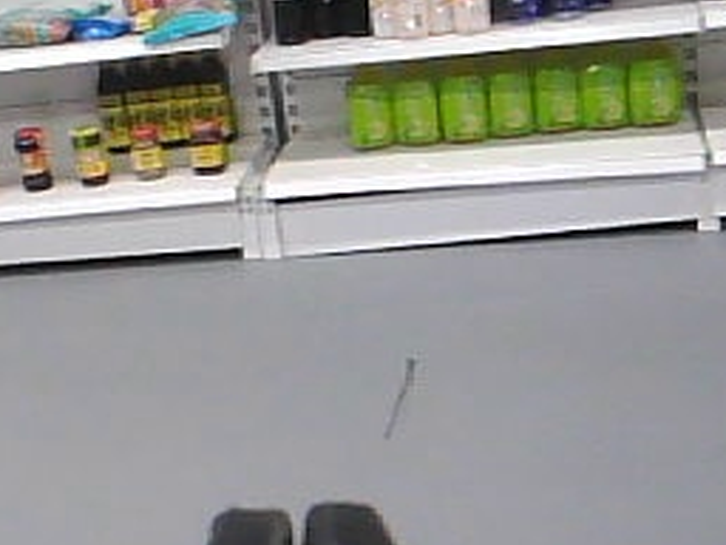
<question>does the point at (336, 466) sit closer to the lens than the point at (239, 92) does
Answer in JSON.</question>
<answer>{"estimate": true}</answer>
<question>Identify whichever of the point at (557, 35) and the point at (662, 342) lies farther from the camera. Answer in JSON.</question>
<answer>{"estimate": "point at (557, 35)"}</answer>
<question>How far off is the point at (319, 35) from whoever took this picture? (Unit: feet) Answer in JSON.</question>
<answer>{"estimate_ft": 9.5}</answer>
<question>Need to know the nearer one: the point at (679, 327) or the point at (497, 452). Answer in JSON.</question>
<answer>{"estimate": "point at (497, 452)"}</answer>
